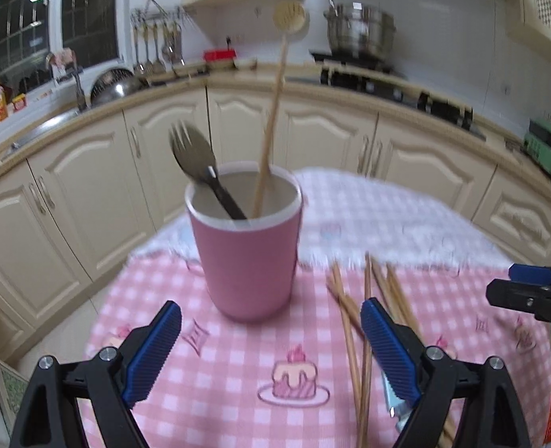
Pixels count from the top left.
**Question:** Of point (268, 139) and point (187, 101), which is a longer way from the camera?
**Answer:** point (187, 101)

**Question:** Give me the direct distance from point (187, 101) to point (454, 323). Measure in centimeters.
**Answer:** 118.7 cm

**Question:** What is the depth value of point (332, 293), in centimeters?
**Answer:** 22.9 cm

**Question:** Camera-to-point (345, 402) range, in centimeters?
**Answer:** 14.7 cm

**Question:** Between point (263, 393) and point (332, 293), what's the distance, in centimeters?
**Answer:** 11.5 cm

**Question:** Depth of point (324, 125) from the viewer, in centimeters?
**Answer:** 79.9 cm

